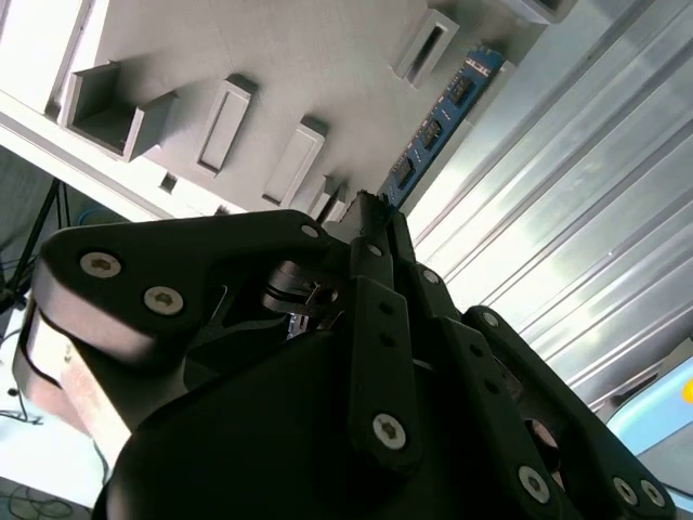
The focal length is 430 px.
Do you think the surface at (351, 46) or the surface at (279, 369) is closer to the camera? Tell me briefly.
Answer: That would be the surface at (279, 369).
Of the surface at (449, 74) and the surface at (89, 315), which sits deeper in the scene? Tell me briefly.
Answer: The surface at (449, 74) is further away.
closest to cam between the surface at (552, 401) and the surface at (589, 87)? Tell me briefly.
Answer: Should be the surface at (552, 401).
